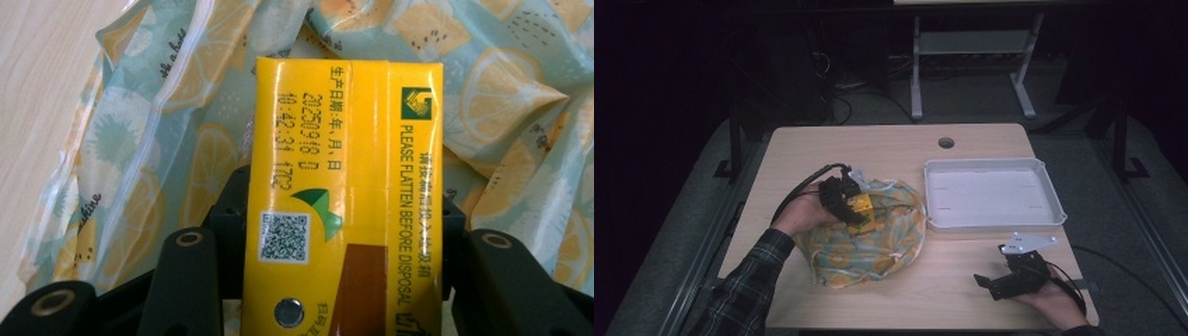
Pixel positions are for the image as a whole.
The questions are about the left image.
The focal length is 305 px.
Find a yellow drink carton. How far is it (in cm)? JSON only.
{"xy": [336, 182], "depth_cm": 5.2}
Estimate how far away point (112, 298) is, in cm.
6.2
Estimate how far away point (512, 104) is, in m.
0.125
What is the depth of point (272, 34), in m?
0.124
